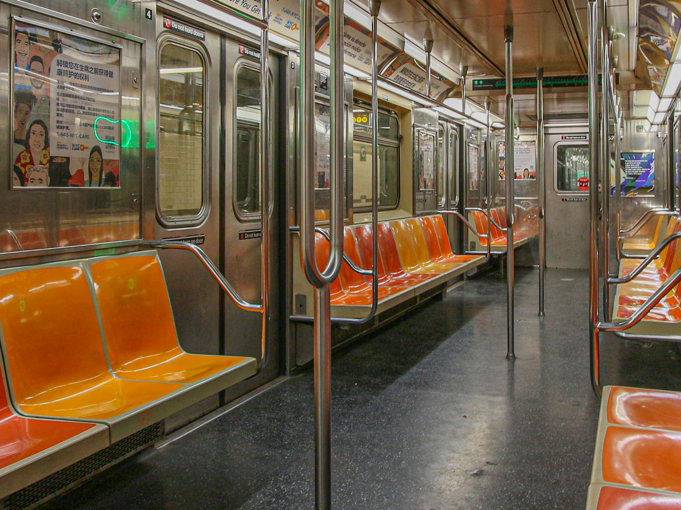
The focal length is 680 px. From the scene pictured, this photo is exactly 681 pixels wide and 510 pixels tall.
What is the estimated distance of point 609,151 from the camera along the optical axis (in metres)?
5.84

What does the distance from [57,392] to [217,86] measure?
80.2 inches

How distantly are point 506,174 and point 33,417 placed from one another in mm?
3450

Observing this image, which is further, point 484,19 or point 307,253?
point 484,19

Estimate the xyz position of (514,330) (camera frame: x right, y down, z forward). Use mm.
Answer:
(1439, 590, 5546)

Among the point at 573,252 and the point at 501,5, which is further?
the point at 573,252

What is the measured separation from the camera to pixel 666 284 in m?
2.48

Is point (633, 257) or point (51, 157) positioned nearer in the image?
point (51, 157)

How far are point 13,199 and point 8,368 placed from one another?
0.67 m

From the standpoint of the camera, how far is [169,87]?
3757mm

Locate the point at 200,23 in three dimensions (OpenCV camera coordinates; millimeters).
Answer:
(-805, -1359, 3850)

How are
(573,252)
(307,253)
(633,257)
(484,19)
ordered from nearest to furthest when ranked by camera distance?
1. (307,253)
2. (484,19)
3. (633,257)
4. (573,252)

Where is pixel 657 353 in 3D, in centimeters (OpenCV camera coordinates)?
(252, 76, 531)

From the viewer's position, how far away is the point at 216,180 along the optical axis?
4173 millimetres

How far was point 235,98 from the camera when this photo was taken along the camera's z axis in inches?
167

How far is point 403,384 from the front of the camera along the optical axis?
4.41 metres

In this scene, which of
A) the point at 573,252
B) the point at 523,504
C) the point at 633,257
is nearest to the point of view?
the point at 523,504

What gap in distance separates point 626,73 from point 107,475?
683 cm

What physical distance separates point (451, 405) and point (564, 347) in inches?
67.8

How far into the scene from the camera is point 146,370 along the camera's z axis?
10.5 ft

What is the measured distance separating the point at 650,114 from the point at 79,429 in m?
10.8

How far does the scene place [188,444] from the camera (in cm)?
351

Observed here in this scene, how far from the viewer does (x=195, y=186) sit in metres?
4.03
